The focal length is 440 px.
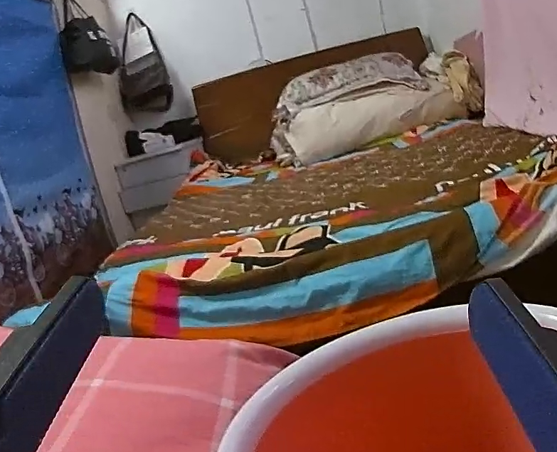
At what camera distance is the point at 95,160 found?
2066mm

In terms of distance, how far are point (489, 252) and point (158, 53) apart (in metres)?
2.451

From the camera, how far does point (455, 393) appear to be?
0.333 metres

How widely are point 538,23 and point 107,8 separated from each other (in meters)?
2.515

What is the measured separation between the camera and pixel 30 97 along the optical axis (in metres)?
1.487

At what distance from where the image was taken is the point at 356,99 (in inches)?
76.93

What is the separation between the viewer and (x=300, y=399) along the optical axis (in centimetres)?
31.3

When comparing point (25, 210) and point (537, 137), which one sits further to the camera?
point (25, 210)

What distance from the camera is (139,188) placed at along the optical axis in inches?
88.65

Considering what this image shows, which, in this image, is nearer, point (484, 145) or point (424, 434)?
point (424, 434)

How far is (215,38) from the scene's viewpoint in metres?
2.483

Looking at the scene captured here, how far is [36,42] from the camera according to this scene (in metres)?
1.566

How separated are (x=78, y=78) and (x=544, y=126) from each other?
81.90 inches

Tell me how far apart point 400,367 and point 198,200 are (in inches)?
59.44

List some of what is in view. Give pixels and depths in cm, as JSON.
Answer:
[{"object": "pink checked cloth", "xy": [141, 424], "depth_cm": 27.4}]

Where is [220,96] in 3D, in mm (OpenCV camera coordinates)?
(-341, -756, 2477)

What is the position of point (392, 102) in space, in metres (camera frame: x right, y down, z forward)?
(0.526, -0.557, 1.909)

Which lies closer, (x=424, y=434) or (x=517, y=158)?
(x=424, y=434)
